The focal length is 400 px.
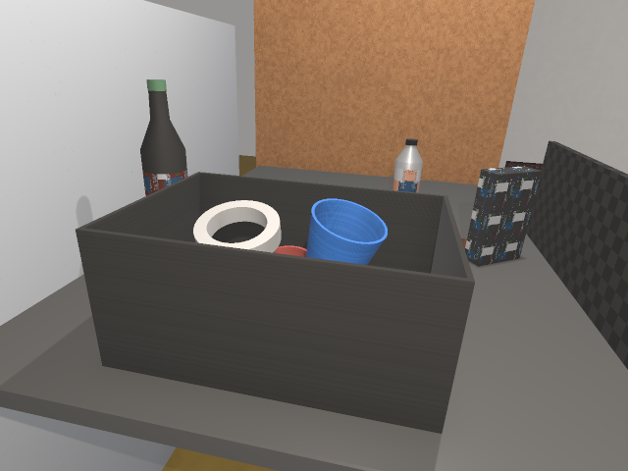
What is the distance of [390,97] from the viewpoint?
4.192 ft

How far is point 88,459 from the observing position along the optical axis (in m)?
0.86

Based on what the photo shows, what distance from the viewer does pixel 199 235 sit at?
49.1 centimetres

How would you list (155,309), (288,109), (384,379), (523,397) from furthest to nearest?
(288,109), (523,397), (155,309), (384,379)

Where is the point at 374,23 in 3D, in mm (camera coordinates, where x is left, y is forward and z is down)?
(-181, 1211, -639)

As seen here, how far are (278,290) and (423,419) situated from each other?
0.19 m

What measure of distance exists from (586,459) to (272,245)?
0.38 metres

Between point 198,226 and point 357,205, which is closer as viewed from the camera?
point 357,205

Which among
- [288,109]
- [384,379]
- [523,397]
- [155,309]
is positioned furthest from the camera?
[288,109]

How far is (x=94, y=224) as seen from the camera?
0.42m

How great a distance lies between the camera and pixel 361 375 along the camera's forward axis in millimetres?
392

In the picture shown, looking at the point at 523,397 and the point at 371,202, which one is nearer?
the point at 523,397

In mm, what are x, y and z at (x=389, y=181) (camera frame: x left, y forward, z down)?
(-246, 1320, -178)

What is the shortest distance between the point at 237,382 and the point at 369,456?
0.500 ft

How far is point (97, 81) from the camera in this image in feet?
2.49

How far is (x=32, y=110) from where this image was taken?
633 mm

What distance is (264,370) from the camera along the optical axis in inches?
16.38

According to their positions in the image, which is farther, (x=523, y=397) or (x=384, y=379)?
(x=523, y=397)

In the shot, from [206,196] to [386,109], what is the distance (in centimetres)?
83.7

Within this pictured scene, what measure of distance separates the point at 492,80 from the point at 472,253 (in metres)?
0.70

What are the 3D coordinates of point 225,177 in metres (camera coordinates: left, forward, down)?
(0.138, 0.625, -0.091)

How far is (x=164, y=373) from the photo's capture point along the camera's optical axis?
1.472 ft

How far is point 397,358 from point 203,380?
21.3cm
